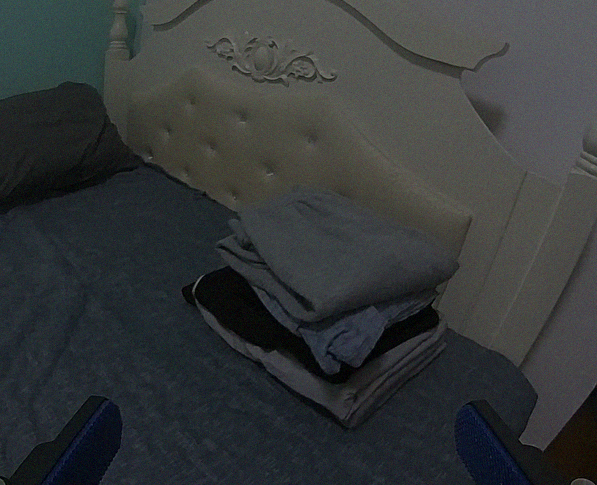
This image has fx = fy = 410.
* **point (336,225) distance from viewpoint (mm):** 538
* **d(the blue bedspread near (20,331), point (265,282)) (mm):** 449
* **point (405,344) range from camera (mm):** 555
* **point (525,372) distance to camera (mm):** 749
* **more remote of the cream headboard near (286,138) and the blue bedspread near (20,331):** cream headboard
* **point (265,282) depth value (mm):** 502
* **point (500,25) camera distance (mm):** 612
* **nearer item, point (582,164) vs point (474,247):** point (582,164)
